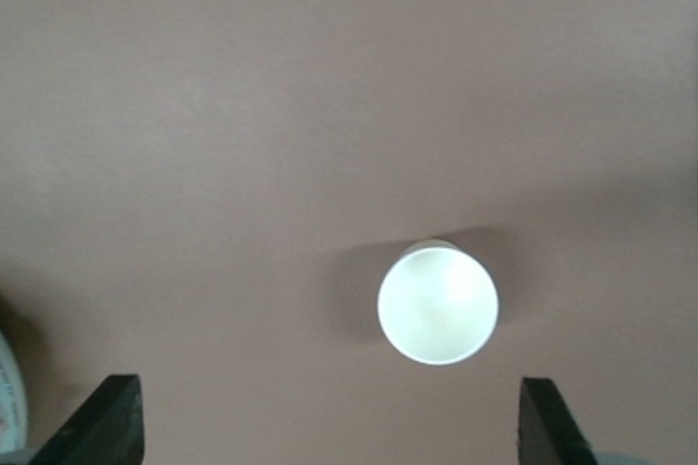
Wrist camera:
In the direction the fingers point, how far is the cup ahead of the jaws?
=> about 10.8 inches
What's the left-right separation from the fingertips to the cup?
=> right by 2.7 inches
